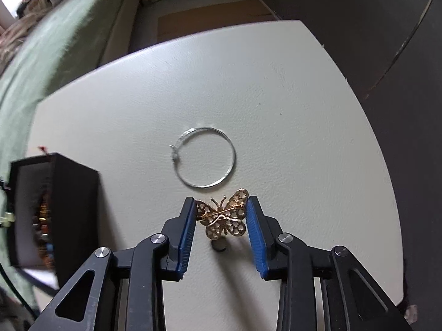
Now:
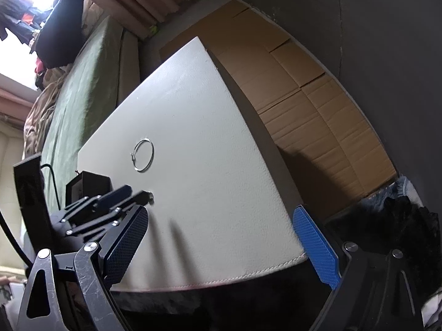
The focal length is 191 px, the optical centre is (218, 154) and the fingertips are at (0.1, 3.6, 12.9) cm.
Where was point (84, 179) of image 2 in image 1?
[56, 166]
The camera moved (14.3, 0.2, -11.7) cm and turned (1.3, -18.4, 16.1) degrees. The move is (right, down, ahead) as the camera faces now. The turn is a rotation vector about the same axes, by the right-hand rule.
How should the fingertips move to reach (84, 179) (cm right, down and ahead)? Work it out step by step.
Match in image 1: (56, 166)
Lens distortion: too large to triangulate
Depth ≈ 25.9 cm
Right of the camera ≈ -22.4 cm
Down from the camera ≈ 4.1 cm
Offset = (right, down, depth) − fingertips = (-22.4, 4.1, 25.9) − (0.1, 3.6, 12.9) = (-22.5, 0.5, 13.0) cm
Between the fingers? no
